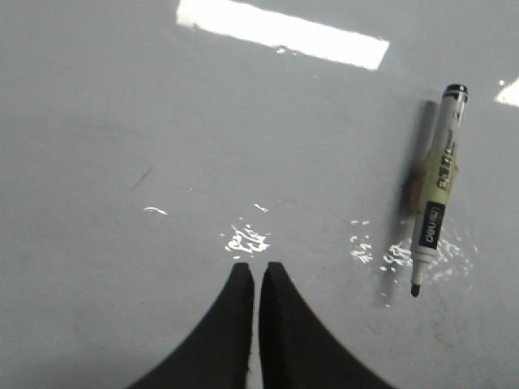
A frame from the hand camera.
Q1. Sideways bump of the short thin dark scratch with the gripper: leading edge is left or right, camera view?
A1. left

Q2. If the gripper is at the image centre, which way, right or left, must it move in the image to get away from the short thin dark scratch?
A2. right

